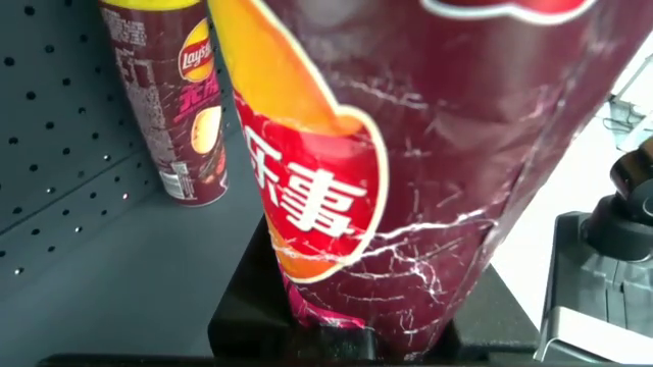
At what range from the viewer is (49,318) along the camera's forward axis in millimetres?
251

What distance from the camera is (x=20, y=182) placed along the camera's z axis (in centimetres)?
23.7

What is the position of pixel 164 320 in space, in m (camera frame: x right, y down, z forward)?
(-0.128, 0.106, 0.264)

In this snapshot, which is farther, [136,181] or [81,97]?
[136,181]

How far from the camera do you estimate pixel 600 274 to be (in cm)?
47.1

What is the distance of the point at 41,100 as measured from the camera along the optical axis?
0.229m

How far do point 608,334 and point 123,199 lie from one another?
1.895ft

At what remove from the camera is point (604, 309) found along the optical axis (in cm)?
43.4

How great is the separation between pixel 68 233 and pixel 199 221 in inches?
4.22

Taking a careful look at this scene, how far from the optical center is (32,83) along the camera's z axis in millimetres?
221

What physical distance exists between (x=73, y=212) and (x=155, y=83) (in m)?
0.134

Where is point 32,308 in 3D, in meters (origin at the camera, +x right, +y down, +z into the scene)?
(-0.224, 0.092, 0.253)

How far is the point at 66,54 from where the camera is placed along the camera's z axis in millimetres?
234

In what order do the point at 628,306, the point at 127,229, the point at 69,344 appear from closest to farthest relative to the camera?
the point at 69,344 → the point at 127,229 → the point at 628,306

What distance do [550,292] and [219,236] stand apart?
0.455 m

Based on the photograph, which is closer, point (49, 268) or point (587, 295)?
point (49, 268)

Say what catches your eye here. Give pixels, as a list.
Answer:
- held can (409, 184)

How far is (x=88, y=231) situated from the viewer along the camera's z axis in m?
0.297
